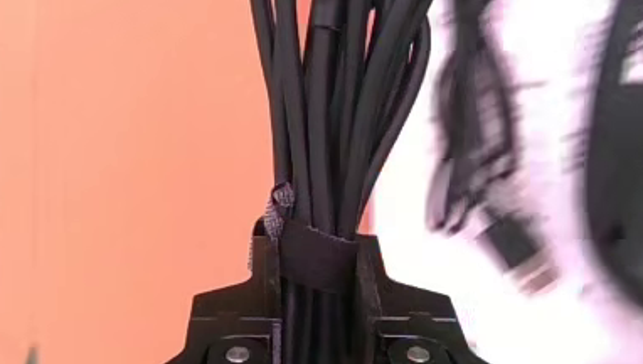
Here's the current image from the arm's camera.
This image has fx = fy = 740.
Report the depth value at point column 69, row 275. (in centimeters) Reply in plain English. The z-distance from the camera to point column 69, row 275 is 45.1 centimeters.
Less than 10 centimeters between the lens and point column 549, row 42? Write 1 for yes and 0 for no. 0
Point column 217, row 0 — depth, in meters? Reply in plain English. Point column 217, row 0 lies at roughly 0.360 meters from the camera.
